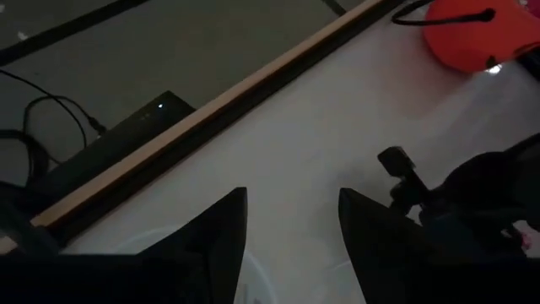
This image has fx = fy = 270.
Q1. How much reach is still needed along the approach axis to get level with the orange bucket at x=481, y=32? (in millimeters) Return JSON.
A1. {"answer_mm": 324}

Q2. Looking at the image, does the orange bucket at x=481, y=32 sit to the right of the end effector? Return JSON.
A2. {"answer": true}

